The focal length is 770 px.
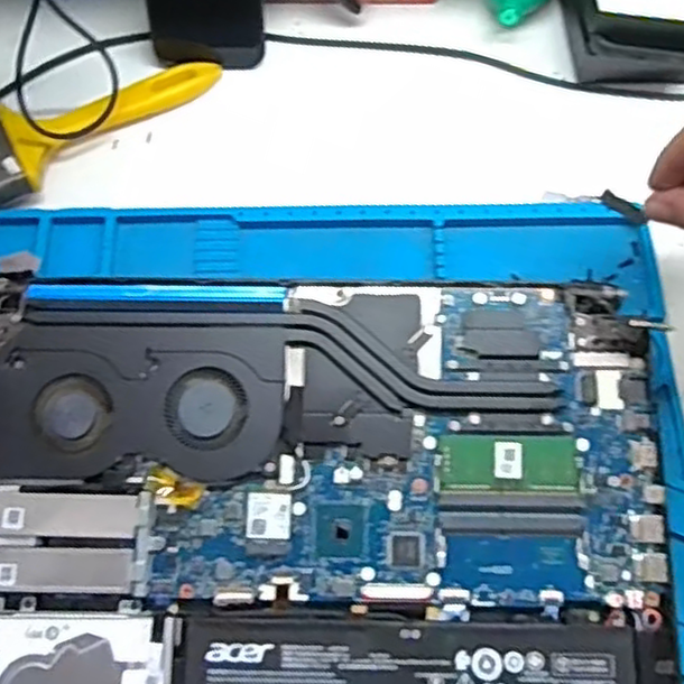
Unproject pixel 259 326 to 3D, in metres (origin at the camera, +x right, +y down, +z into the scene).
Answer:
(-0.043, -0.008, 0.399)

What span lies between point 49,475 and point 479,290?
24.1 cm

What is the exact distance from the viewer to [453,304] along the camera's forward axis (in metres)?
0.408

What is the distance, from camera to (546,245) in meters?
0.473

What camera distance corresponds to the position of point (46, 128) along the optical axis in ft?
1.506

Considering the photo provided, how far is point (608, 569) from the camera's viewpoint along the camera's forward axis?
38.3 centimetres

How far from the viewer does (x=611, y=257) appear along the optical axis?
0.471 metres

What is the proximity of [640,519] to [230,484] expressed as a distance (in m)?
0.202

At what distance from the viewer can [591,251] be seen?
0.472 m

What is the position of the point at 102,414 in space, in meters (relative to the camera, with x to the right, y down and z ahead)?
(-0.123, 0.037, 0.392)

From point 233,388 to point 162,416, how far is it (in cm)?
3.9

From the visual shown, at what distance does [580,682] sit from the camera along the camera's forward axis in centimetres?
36.9

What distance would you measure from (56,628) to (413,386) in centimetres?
20.9

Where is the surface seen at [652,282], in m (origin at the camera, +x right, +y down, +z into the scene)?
(0.184, -0.036, 0.463)

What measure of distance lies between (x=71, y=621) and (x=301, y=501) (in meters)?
0.124

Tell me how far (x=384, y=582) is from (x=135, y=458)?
138 mm

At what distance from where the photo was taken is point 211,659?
368mm

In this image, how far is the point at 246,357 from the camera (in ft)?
1.303
